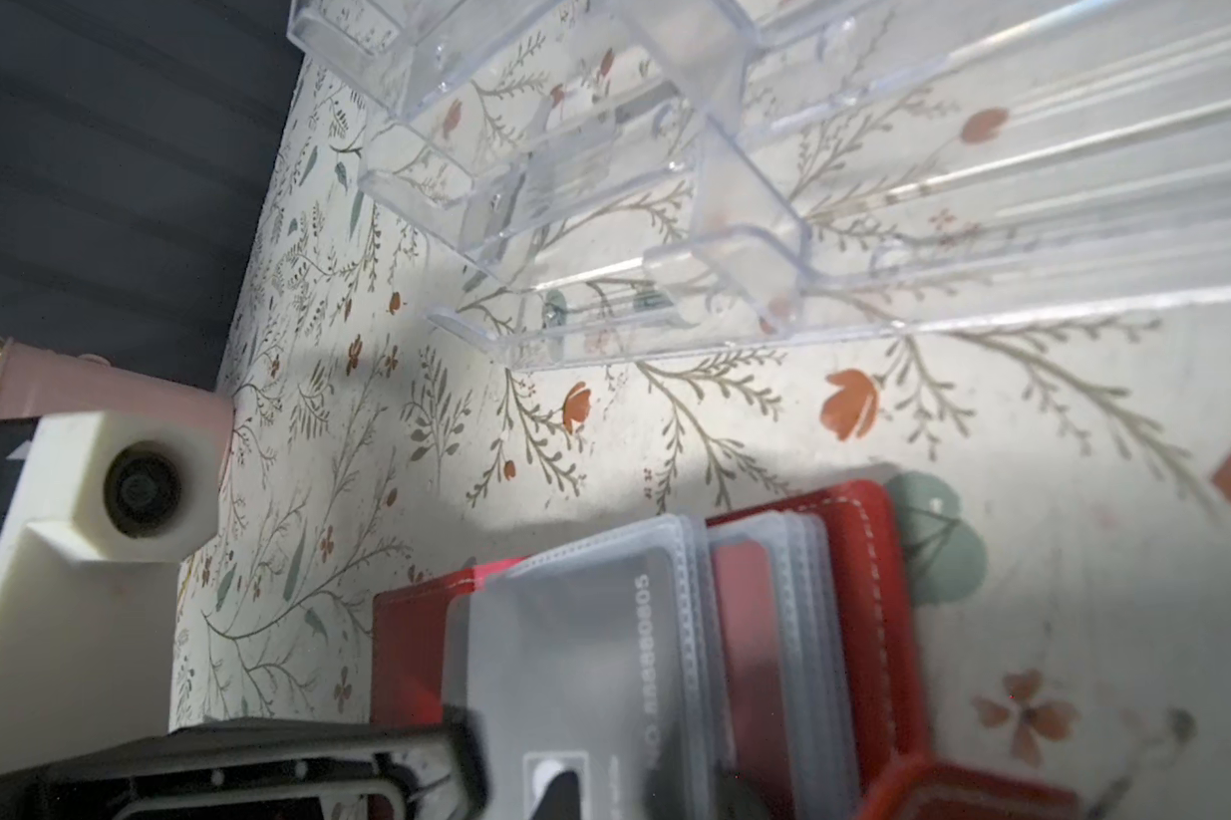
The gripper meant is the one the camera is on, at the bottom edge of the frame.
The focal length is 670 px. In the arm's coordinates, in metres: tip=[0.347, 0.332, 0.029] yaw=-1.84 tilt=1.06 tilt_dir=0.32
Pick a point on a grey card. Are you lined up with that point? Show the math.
Grey card: at (578, 628)
Where the gripper would land if lowered straight down: (664, 816)
Error right in the image ~ -0.014 m
Error up in the image ~ 0.024 m
Image right, in the arm's axes = (cos(yaw), sin(yaw)) = (cos(-1.84), sin(-1.84)) = (-0.266, -0.964)
Image up, in the arm's axes = (-sin(yaw), cos(yaw)) = (0.964, -0.266)
Move = error right * image right + error up * image up = -0.014 * (-0.266, -0.964) + 0.024 * (0.964, -0.266) = (0.027, 0.007) m
Target = tip + move = (0.347, 0.332) + (0.027, 0.007) = (0.374, 0.339) m
Distance to move = sqrt(0.027**2 + 0.007**2) = 0.028 m
Lined up (within 0.02 m)? 0.028 >= 0.02, so no
